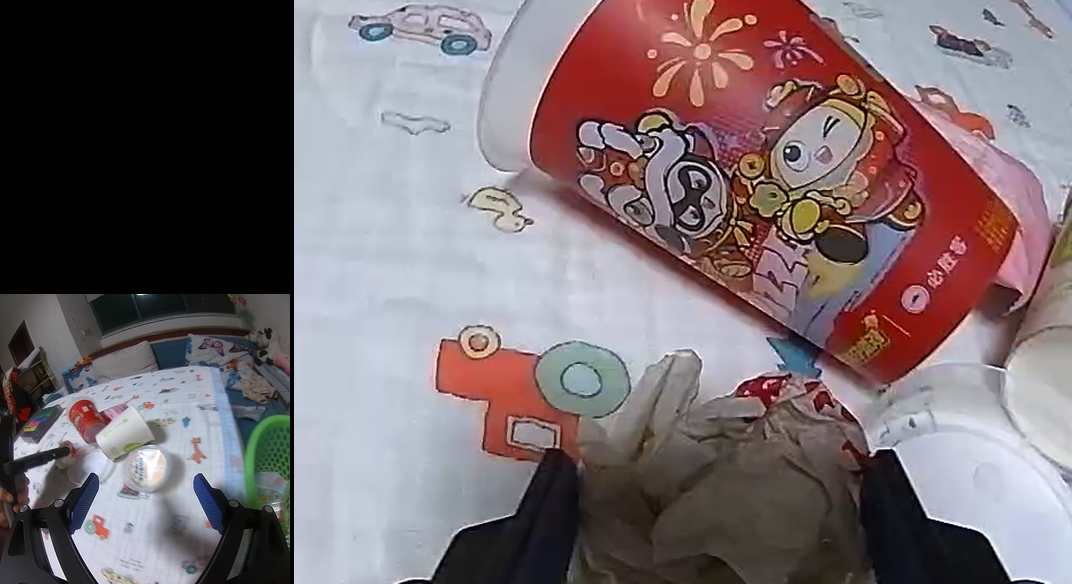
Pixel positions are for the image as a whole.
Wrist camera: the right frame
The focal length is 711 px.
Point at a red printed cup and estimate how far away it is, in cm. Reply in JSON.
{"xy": [750, 162], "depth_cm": 14.4}
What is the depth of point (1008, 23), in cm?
39.5
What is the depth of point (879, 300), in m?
0.150
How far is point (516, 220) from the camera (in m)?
0.187
